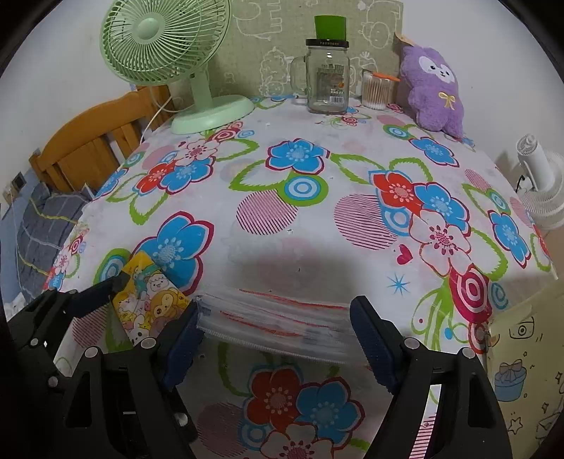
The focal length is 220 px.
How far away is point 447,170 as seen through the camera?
216mm

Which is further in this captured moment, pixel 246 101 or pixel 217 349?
pixel 246 101

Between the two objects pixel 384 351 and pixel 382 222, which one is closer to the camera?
pixel 384 351

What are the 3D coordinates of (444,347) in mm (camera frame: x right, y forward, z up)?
(110, 102, -71)

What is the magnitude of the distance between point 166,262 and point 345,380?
15.7 cm

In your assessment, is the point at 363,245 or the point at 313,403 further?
the point at 363,245

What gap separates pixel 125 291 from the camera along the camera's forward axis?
0.405ft

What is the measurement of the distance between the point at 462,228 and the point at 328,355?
17.8 centimetres

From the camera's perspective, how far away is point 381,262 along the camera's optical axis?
147mm

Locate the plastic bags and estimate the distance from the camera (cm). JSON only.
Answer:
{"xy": [274, 315], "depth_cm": 12.0}

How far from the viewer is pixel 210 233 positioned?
0.177 metres

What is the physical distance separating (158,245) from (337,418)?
0.629 feet

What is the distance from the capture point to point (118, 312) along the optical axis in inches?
4.47

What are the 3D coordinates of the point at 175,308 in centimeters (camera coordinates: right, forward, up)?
(-6.2, 11.3, -3.9)

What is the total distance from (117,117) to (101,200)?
38.5cm

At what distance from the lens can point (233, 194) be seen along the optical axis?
205 mm

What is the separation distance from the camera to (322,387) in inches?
4.00

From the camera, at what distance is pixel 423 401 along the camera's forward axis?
0.040 metres
